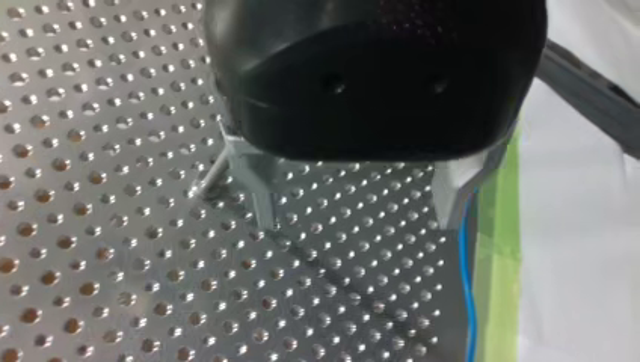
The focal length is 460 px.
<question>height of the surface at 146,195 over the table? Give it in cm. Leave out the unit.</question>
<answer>0.0</answer>
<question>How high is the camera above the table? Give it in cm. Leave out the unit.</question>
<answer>27.9</answer>
